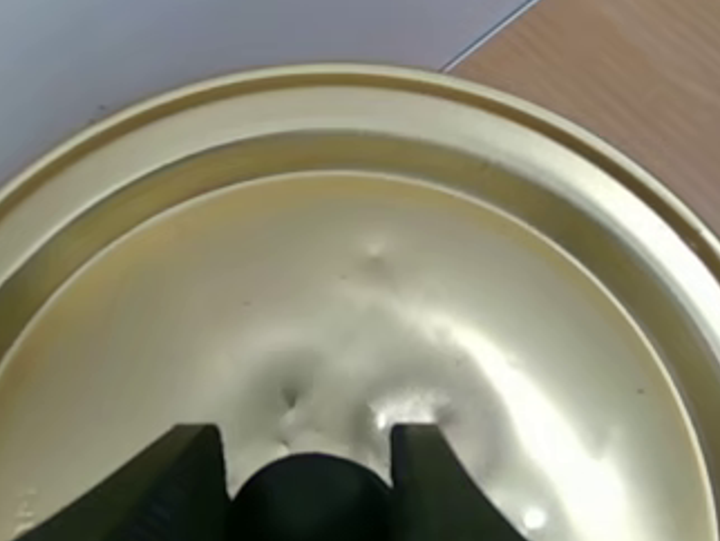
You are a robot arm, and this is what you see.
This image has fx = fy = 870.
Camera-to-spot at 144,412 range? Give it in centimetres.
approx. 15.2 centimeters

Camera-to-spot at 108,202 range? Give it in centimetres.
approx. 15.2 centimeters

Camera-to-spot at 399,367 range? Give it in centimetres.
approx. 15.2 centimeters

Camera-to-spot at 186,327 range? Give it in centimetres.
approx. 15.5 centimeters

